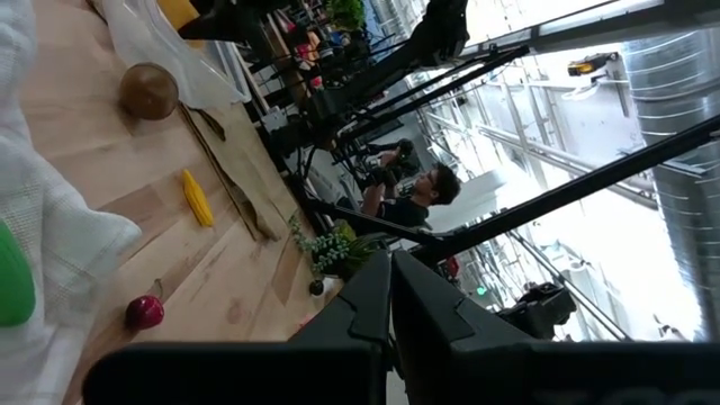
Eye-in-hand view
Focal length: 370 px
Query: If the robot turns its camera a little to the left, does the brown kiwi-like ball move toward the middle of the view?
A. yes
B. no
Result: A. yes
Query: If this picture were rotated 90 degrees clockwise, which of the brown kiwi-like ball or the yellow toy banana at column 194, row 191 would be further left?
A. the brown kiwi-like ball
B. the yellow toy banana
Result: B. the yellow toy banana
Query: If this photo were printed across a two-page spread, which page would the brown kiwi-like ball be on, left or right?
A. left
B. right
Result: A. left
